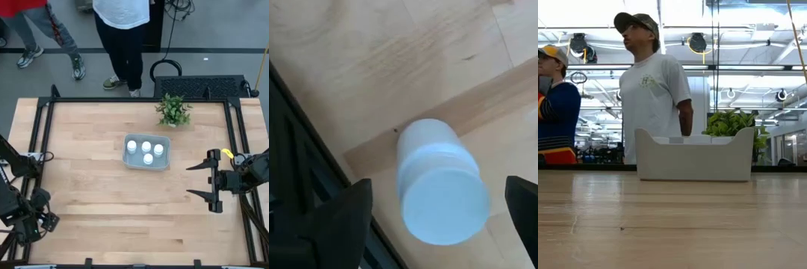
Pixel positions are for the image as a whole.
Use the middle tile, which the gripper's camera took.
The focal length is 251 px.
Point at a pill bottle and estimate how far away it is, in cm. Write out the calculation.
Location: (440, 185)
Endpoints: (397, 188), (480, 174)
Size in the image = sqrt((480 - 397)**2 + (188 - 174)**2) = 84 px
Physical size ~ 3.6 cm
Distance from the camera = focal length * physical size / size in the image = 251 * 3.6 / 84 = 10.8 cm
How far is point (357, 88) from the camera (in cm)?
15.4
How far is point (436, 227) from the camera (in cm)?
10.6
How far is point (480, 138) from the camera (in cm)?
17.1
